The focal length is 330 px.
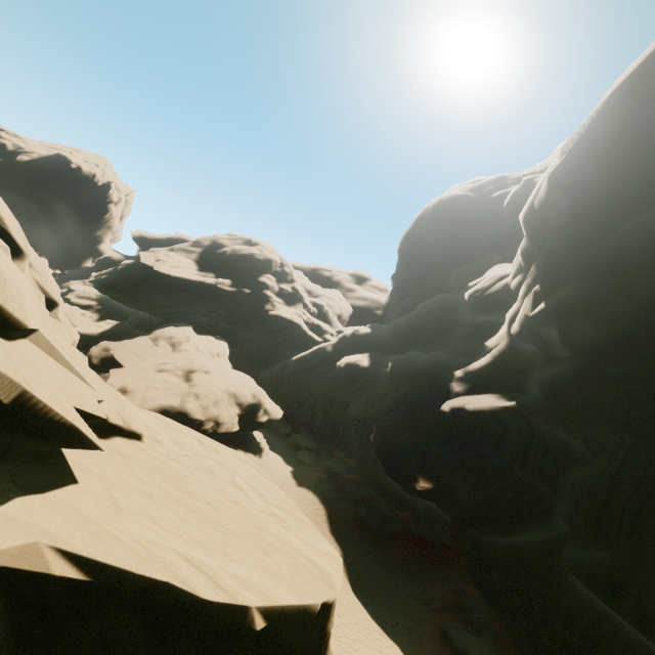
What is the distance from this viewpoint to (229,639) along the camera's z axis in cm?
421

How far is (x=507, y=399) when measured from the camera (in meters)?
20.8

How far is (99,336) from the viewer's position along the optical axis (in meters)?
53.4

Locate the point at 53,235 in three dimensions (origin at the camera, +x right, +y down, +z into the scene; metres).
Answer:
(-51.59, -17.26, 61.72)

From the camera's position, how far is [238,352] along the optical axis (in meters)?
58.8

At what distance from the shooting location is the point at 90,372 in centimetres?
674

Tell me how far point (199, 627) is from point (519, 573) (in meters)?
18.0

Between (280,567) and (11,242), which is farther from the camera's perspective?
(11,242)

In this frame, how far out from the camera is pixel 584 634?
12.9m

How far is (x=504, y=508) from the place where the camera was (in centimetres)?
1898

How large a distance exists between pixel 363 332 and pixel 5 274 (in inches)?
1910

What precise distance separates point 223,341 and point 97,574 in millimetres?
40572

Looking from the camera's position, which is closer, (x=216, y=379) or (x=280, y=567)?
(x=280, y=567)

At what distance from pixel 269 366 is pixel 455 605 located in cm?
4483

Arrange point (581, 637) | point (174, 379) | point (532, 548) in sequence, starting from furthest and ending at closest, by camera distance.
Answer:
1. point (174, 379)
2. point (532, 548)
3. point (581, 637)

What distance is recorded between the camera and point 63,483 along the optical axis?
4305 millimetres

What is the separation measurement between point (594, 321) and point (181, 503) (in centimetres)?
1828

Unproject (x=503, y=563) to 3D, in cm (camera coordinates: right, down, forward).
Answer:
(888, 1194, 1658)

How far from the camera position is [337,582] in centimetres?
650

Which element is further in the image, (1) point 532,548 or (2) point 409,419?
(2) point 409,419

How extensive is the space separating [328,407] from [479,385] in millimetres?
22124

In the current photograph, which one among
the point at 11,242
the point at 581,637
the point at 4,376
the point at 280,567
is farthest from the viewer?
the point at 581,637

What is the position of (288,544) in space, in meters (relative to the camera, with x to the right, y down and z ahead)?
(-0.77, 4.23, 6.38)
